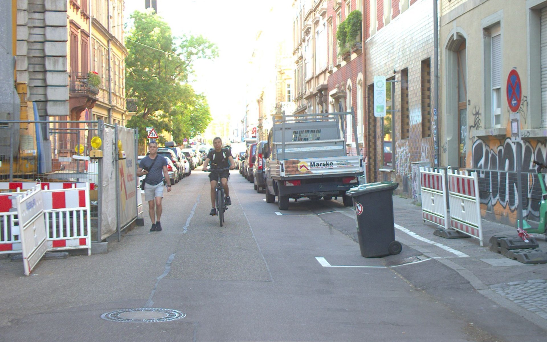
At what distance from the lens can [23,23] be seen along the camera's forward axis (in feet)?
58.6

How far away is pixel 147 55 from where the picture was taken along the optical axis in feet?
262

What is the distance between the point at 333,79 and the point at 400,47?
793 inches

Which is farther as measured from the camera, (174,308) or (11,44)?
(11,44)

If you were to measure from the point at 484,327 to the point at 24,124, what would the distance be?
9.98 m

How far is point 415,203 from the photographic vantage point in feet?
82.2

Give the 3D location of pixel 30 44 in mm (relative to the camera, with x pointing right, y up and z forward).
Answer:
(-4582, 2329, 18552)

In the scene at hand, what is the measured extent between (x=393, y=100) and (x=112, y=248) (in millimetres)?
15891

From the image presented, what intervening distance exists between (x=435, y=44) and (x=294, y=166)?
4.81 m

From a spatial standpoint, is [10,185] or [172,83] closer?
[10,185]

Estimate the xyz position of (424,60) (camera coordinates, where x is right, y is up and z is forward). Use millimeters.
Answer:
(4113, 2840, 26183)

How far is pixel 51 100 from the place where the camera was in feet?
62.3

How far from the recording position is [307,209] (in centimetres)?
2559

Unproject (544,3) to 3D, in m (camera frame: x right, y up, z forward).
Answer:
(4.54, 2.71, 16.26)

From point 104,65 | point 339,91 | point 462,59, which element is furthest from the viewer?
point 104,65

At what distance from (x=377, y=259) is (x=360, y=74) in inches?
1020

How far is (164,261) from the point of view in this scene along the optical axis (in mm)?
13313

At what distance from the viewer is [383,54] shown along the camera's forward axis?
33154 mm

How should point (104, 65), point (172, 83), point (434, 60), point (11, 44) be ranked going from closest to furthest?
point (11, 44) → point (434, 60) → point (104, 65) → point (172, 83)

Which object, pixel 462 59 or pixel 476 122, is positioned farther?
pixel 462 59

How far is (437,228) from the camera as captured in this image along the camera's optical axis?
18.0 meters

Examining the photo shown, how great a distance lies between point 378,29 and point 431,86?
957 centimetres

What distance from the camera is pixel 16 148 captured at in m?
16.7
